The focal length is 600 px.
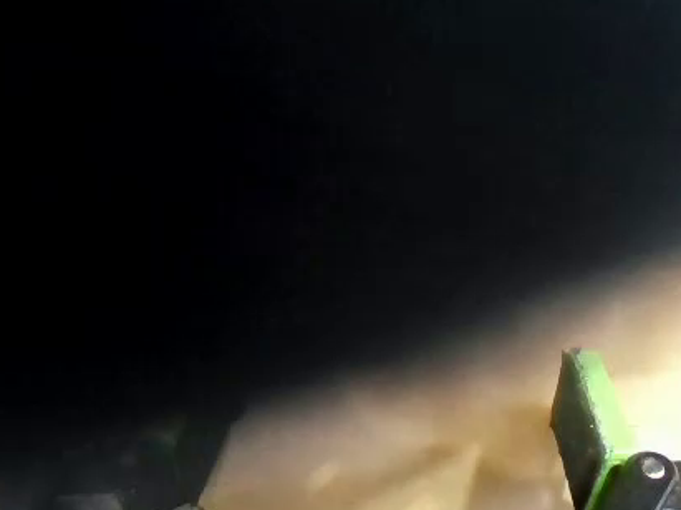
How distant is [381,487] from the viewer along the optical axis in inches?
5.37

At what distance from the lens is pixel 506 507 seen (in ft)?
0.43

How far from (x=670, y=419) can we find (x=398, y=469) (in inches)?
2.92

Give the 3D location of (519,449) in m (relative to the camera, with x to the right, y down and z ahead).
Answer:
(0.044, 0.049, 0.140)

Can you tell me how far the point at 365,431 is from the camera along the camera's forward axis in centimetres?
14.4

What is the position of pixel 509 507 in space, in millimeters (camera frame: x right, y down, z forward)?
(40, 61, 131)

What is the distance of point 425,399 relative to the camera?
148mm

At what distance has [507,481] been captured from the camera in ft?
0.45

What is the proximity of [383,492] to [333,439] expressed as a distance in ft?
0.06

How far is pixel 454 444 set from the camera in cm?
14.2

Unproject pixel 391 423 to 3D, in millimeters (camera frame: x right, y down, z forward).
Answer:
(13, 42, 145)

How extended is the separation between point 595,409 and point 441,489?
44 millimetres

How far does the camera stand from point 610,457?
98 millimetres

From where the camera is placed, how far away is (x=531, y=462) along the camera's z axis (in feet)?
0.45

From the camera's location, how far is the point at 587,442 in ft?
0.36

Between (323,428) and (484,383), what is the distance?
4.2 cm
